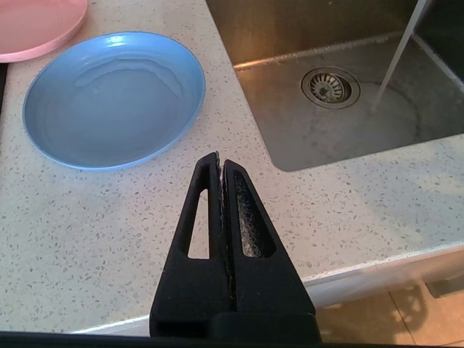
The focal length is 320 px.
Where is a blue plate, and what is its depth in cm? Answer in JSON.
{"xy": [114, 98], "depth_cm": 37.7}
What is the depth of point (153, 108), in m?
0.365
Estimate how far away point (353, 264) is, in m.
0.261
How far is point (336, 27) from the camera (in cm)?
68.2
